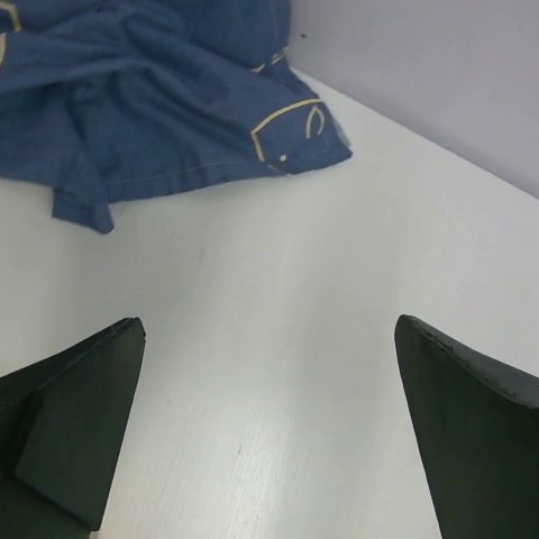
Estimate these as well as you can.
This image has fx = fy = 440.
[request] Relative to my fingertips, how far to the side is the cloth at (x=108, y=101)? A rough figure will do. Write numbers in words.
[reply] Sixteen centimetres left
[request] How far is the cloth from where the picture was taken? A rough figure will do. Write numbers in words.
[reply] Forty-three centimetres
